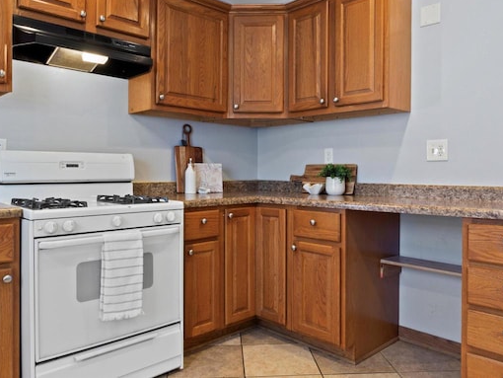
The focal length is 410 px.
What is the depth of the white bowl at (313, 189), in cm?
268.2
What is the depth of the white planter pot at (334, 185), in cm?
262.7
